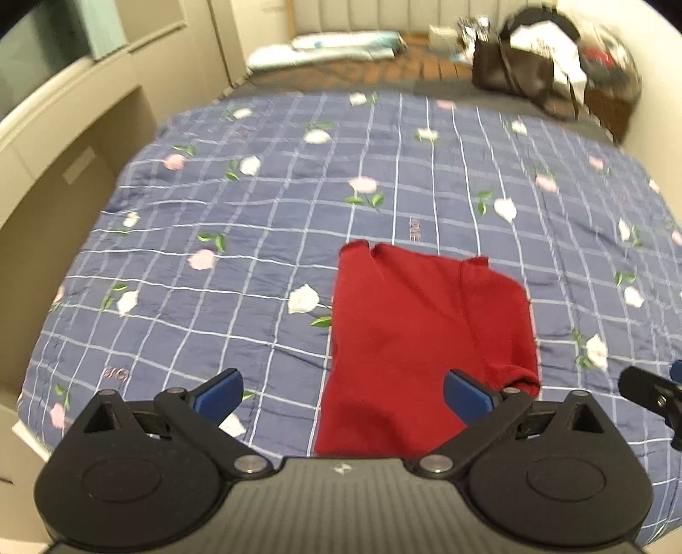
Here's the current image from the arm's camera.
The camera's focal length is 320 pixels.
Question: Determine whether the point at x=219, y=135 or the point at x=329, y=43 is closer to the camera.
Answer: point at x=219, y=135

Question: Depth ordering question: the point at x=409, y=93 in front of the point at x=263, y=57 relative to the camera? Return a boolean.
Answer: true

Question: Camera distance of the point at x=444, y=424 (centimeters)?
Answer: 29

Question: Who's farther from the camera here, the point at x=405, y=179 or the point at x=349, y=278?
Answer: point at x=405, y=179

Question: Measure how far the point at x=409, y=93 and the point at x=349, y=278 are from each other. (Unit: centimeters)
Answer: 77

Question: Can you measure the point at x=405, y=179 to the point at x=219, y=135 (centimeters)?
Answer: 47

